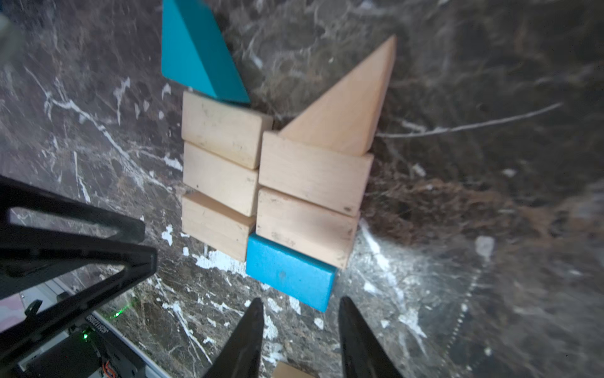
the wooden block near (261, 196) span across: 3.0cm
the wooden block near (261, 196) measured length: 6.1cm
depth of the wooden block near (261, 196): 13.0cm
